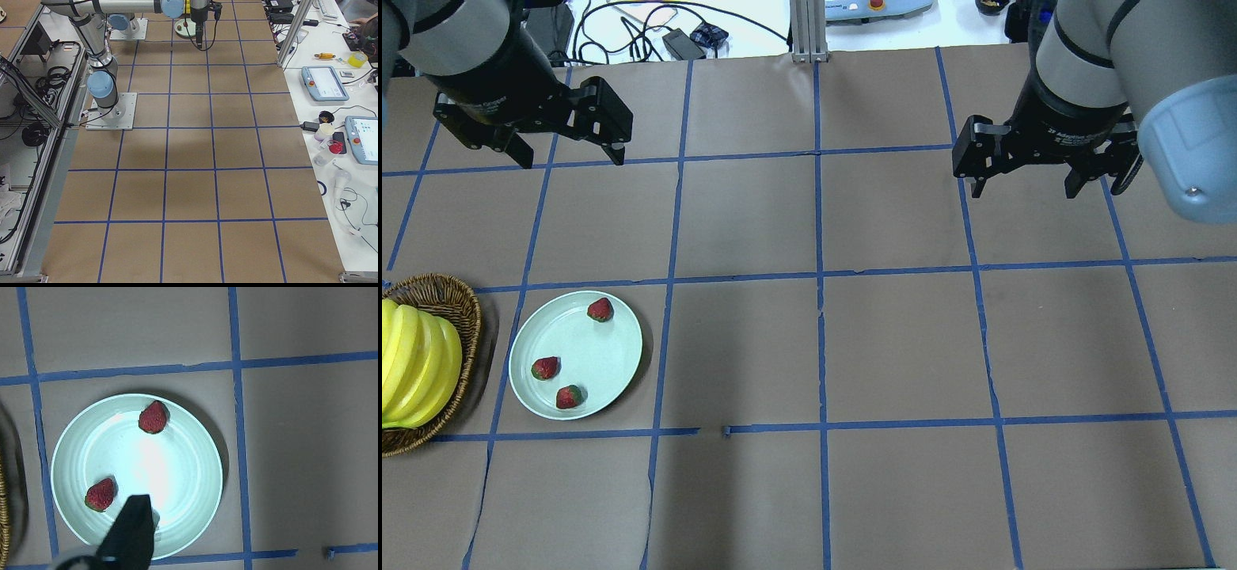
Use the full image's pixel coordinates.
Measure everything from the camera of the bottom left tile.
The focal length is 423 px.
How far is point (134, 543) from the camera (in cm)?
12.3
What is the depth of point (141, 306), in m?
0.484
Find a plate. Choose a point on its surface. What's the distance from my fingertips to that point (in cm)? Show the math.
Where the fingertips would meet: at (278, 506), depth: about 15.9 cm
Plate: at (181, 460), depth: about 50.2 cm
Forward = object depth - fingertip depth = 50.2 - 15.9 = 34.3 cm
Right of the fingertips: about -9.0 cm
Down from the fingertips: about 2.8 cm
Total distance = sqrt(forward^2 + right^2 + down^2) = sqrt(34.3^2 + (-9.0)^2 + 2.8^2) = 35.6 cm
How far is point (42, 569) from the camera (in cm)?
52.7
